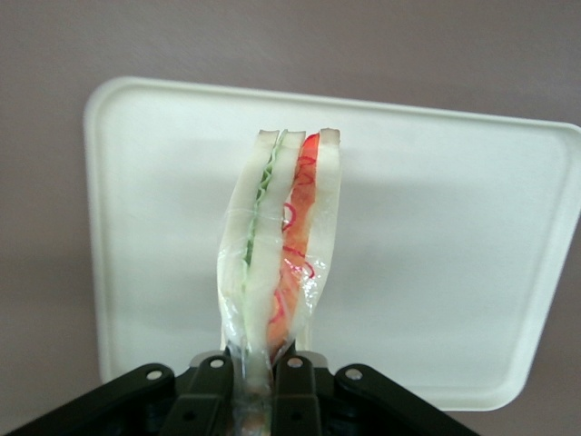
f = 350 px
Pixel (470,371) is 0.0 centimeters above the work surface.
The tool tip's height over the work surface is 12.3 centimeters.
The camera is 26.7 centimeters above the work surface.
